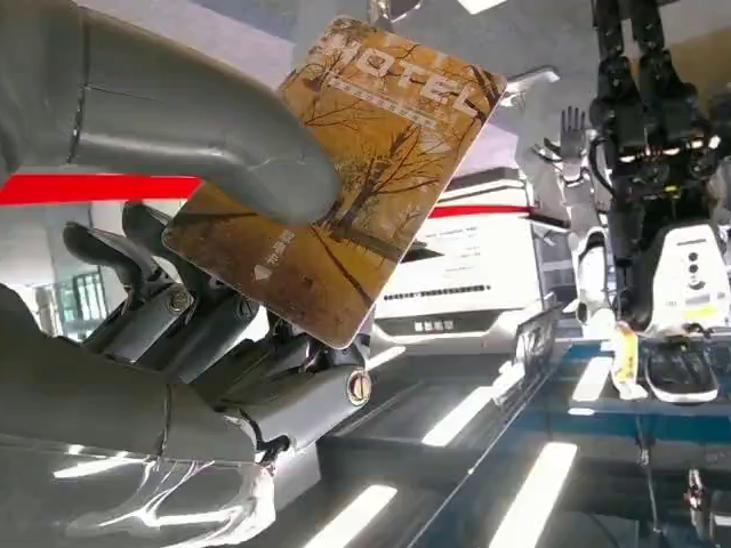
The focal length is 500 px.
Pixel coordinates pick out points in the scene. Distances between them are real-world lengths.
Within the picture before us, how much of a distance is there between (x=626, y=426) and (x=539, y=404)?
721 mm

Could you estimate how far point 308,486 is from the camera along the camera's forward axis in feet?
13.969

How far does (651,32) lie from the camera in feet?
6.272

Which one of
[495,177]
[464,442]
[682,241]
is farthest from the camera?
[495,177]

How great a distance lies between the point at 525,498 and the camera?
3003mm

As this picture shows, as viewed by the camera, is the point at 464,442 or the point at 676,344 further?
the point at 464,442

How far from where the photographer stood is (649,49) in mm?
1924

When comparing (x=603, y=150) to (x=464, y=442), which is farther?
(x=464, y=442)

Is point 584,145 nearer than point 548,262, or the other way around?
point 584,145

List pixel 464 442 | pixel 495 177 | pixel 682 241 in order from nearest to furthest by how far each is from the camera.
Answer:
pixel 682 241 < pixel 464 442 < pixel 495 177

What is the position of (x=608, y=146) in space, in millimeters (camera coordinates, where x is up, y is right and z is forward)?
(477, 902, 1925)

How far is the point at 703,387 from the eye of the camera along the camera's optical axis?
1890mm

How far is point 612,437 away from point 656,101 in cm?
329.3

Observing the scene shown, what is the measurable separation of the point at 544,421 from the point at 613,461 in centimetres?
75.5

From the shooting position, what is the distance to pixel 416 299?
24.140ft

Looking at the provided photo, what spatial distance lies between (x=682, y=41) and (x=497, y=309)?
194.10 inches

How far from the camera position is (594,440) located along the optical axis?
4.311 meters

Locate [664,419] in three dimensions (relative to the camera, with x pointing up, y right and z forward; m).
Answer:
(-1.181, 2.404, 4.174)

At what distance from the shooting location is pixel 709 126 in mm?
1948

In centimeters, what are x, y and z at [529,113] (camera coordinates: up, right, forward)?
(129.7, 131.0, 411.1)

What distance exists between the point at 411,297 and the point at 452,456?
342.4 centimetres

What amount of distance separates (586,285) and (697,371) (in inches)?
20.72

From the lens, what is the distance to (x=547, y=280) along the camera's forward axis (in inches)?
287.70
